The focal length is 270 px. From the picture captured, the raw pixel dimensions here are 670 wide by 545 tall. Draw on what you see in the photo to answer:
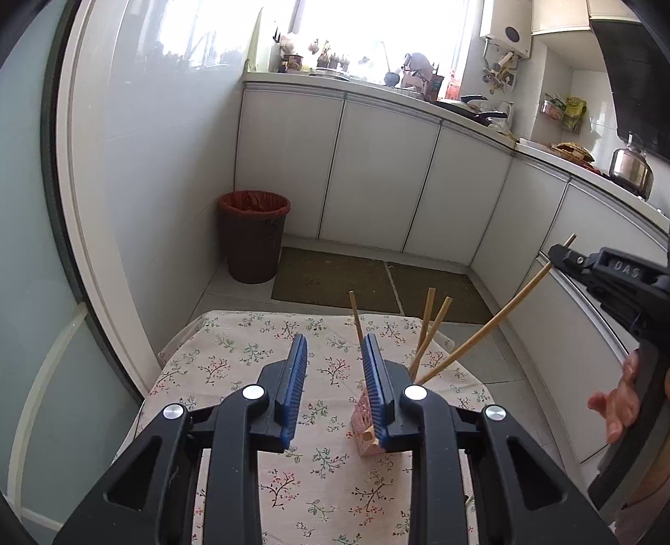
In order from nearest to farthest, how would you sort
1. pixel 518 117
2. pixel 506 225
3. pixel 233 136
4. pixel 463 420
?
pixel 463 420 < pixel 233 136 < pixel 506 225 < pixel 518 117

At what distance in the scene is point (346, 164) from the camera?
1020mm

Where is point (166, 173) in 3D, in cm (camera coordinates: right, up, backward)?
(-39.7, 23.6, -50.7)

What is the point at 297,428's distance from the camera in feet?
1.105

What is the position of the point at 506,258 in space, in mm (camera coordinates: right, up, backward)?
(767, 67, -1018)

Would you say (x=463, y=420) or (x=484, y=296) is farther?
(x=484, y=296)

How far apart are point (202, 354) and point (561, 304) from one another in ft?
3.450

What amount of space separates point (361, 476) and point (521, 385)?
847 millimetres

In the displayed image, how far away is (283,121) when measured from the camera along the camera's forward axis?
0.910 meters

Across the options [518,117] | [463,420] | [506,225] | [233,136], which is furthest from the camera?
[518,117]

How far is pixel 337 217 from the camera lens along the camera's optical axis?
1.157 m

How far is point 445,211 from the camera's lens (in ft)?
3.748

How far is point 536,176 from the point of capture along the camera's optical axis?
0.820 meters

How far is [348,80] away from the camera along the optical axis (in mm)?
1186

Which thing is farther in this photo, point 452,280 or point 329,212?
point 452,280

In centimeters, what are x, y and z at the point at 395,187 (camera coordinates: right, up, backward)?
(25.6, 36.2, -108.0)

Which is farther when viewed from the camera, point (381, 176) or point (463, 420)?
point (381, 176)

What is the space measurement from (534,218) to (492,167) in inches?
12.62

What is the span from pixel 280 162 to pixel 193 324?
761mm

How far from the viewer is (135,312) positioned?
309 mm

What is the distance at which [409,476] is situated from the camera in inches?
11.40

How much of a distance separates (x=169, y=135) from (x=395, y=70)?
1435 millimetres
